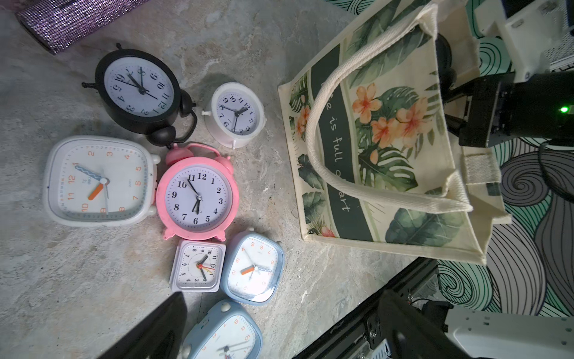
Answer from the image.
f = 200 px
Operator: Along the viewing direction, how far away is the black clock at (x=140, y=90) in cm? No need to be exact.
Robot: 25 centimeters, roughly.
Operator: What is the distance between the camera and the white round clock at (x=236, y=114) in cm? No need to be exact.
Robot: Somewhere near 32 centimeters.
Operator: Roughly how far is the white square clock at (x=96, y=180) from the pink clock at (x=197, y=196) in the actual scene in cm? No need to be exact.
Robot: Estimated: 11 centimeters.
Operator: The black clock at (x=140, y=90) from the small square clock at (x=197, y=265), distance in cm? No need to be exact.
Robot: Around 23 centimeters.
